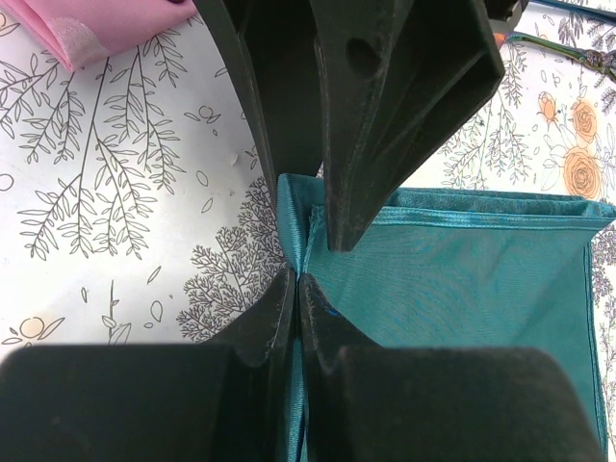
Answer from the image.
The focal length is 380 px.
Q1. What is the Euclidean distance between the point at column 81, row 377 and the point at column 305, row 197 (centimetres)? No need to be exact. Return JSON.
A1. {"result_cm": 13}

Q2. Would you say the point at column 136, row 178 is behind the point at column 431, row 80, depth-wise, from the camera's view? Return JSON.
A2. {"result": true}

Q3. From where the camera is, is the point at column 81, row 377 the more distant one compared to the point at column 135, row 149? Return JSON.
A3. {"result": false}

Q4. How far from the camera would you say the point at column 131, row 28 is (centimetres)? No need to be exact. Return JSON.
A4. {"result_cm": 15}

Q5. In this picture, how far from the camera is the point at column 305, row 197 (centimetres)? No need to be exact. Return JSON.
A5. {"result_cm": 15}

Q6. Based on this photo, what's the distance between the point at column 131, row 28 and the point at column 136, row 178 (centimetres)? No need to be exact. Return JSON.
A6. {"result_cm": 6}

